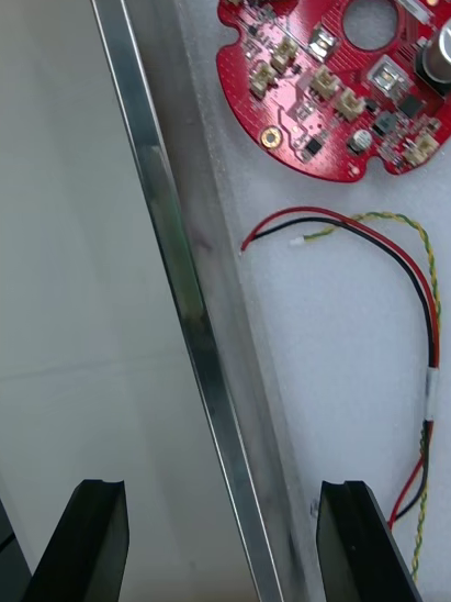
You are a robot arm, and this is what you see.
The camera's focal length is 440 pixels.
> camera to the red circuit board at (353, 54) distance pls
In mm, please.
about 140 mm
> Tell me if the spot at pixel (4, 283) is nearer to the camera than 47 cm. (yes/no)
yes
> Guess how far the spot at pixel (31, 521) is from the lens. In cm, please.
about 24.5 cm
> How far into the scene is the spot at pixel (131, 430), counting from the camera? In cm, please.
about 21.6 cm
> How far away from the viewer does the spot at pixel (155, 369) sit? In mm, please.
about 204 mm
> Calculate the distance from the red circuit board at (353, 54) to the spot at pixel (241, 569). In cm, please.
about 24.4 cm
